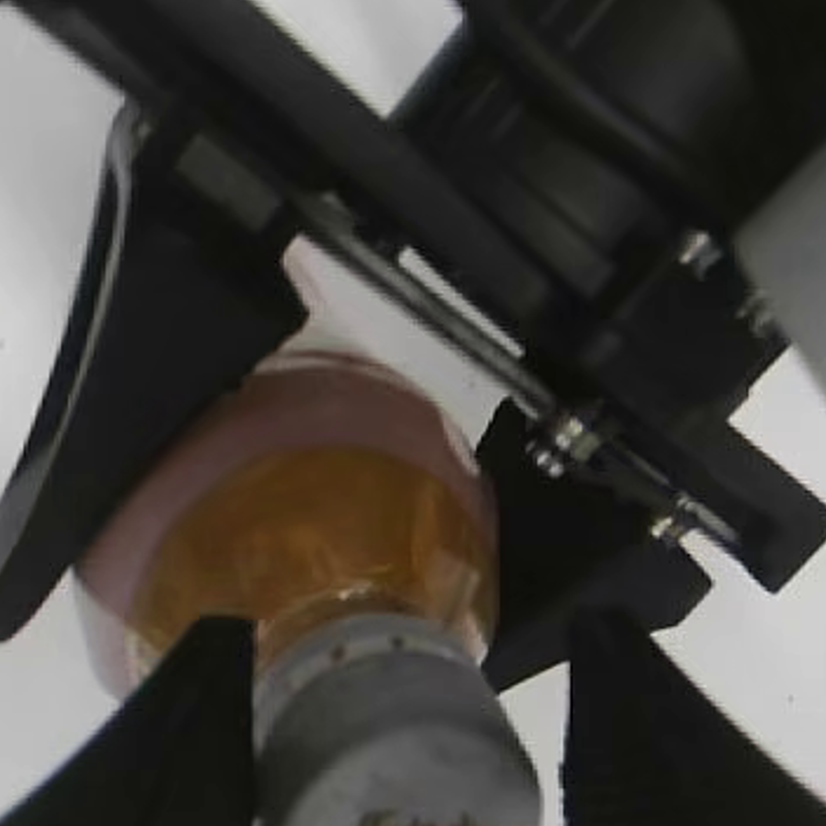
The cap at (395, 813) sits 1.3 centimetres from the gripper's fingertips.
